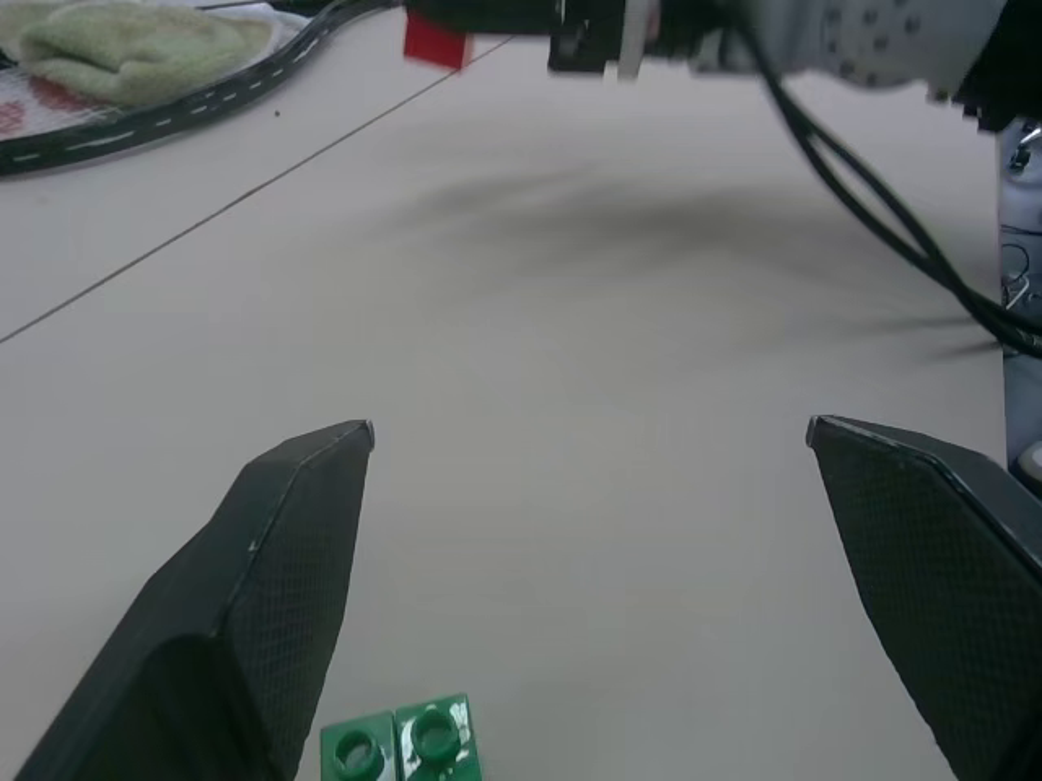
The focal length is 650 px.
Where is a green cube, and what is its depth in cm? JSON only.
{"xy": [435, 731], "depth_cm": 14.5}
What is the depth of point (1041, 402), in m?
0.234
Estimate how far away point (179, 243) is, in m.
0.329
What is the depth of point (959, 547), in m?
0.068
